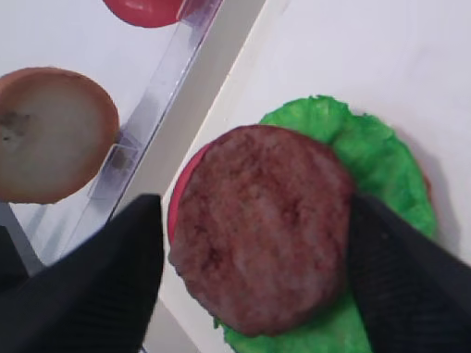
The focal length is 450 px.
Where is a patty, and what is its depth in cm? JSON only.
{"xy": [258, 253], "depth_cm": 15.3}
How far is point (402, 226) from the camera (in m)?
0.099
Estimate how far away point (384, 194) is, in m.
0.187
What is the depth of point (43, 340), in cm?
5.7
